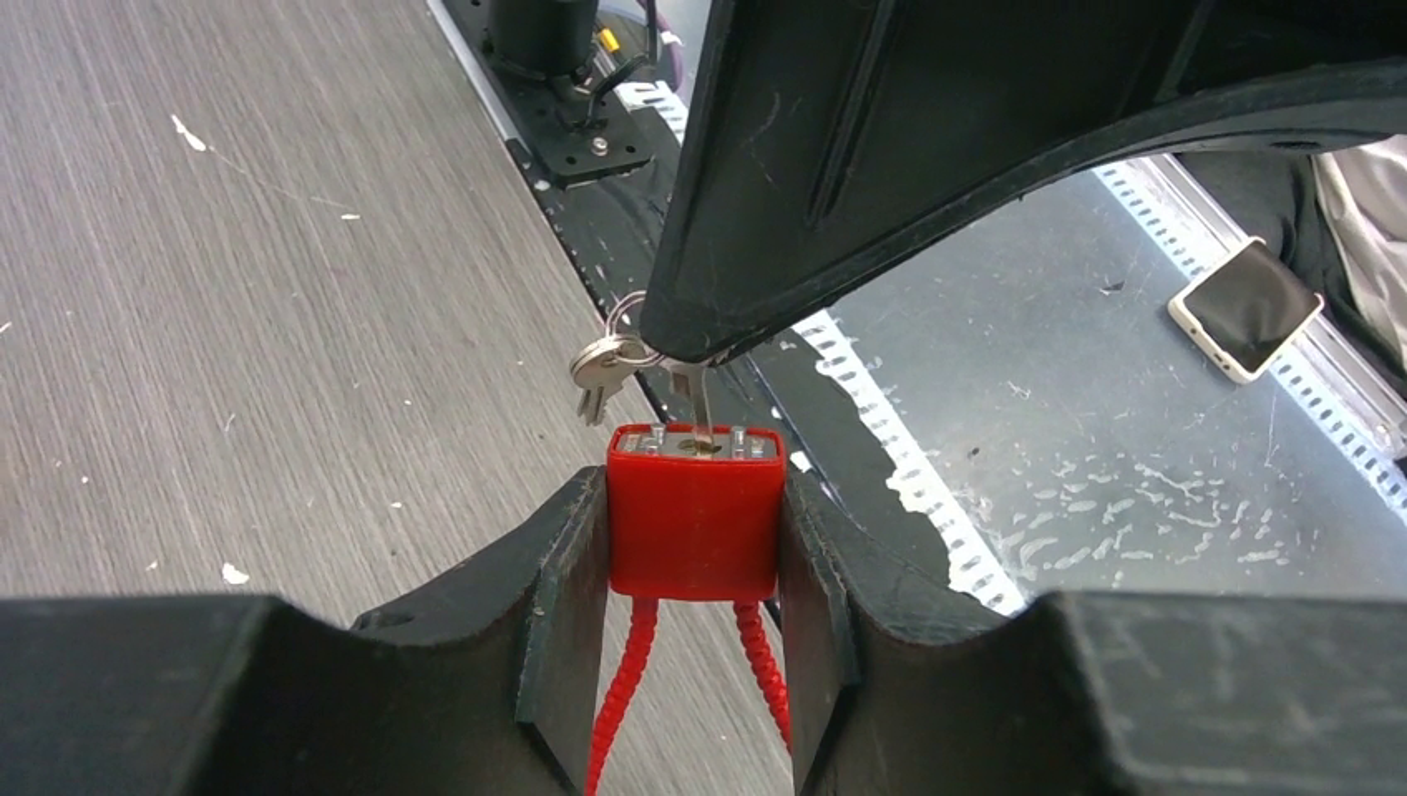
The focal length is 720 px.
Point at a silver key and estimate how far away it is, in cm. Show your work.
Pixel: (603, 368)
Endpoints: (577, 357), (621, 387)
Apparent size = sqrt((621 - 577)^2 + (387 - 357)^2) = 53 px
True size ≈ 1.1 cm
Depth = focal length * true size / apparent size = 720 * 1.1 / 53 = 14.9 cm
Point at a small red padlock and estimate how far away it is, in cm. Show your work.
Pixel: (691, 501)
Endpoints: (695, 436), (695, 601)
Apparent size = 601 - 436 = 165 px
True size ≈ 3.1 cm
Depth = focal length * true size / apparent size = 720 * 3.1 / 165 = 13.5 cm
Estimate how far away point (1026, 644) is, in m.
0.04
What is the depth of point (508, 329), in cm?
36.3
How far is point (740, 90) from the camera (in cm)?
10.9
